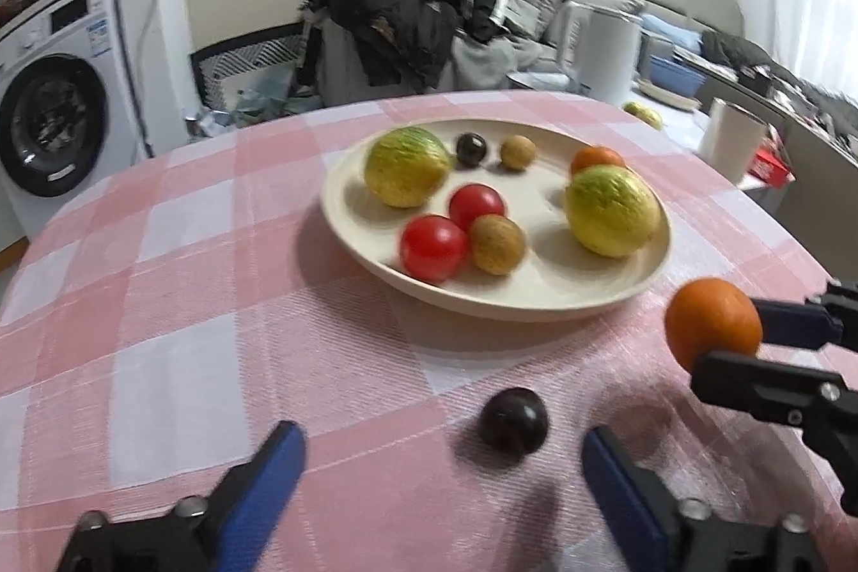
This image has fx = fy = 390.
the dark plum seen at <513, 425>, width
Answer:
around 2.6 centimetres
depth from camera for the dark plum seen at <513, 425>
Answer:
around 13.1 centimetres
